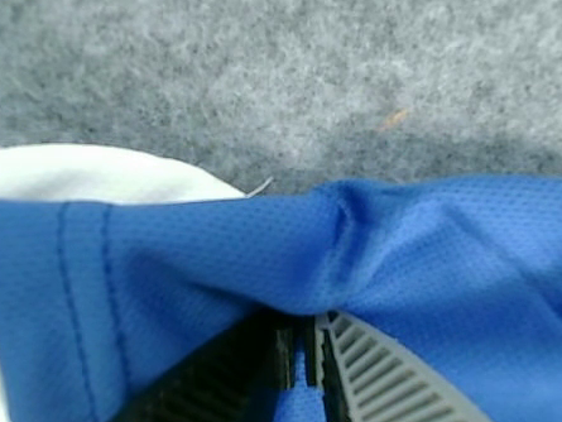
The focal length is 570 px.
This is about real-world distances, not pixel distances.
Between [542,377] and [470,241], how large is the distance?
3.2cm

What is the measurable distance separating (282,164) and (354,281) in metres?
0.029

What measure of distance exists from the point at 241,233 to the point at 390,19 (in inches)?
1.96

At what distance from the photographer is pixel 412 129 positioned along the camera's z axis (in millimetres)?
113

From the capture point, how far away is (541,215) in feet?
0.342

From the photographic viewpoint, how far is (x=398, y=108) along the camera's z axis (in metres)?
0.112

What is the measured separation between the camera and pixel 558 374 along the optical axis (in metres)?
0.110

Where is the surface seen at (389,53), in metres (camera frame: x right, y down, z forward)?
(0.021, -0.030, 0.110)

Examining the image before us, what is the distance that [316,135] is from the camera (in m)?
0.115

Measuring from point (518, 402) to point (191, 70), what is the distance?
93 mm

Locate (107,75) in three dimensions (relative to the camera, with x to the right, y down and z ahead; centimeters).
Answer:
(-3.3, -2.6, 11.4)

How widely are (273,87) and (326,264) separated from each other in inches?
1.45

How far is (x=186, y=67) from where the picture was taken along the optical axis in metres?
0.113

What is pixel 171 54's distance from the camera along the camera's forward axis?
11.3 centimetres

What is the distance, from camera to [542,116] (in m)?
0.110

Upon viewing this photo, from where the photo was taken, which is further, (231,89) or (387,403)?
(231,89)

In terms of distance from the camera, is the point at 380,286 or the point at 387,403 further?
the point at 380,286

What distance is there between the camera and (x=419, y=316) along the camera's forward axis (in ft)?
0.359

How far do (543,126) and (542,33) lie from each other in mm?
18

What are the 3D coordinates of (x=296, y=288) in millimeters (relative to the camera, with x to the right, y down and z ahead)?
(3, 14, 103)

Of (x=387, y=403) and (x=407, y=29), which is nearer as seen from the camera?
(x=387, y=403)
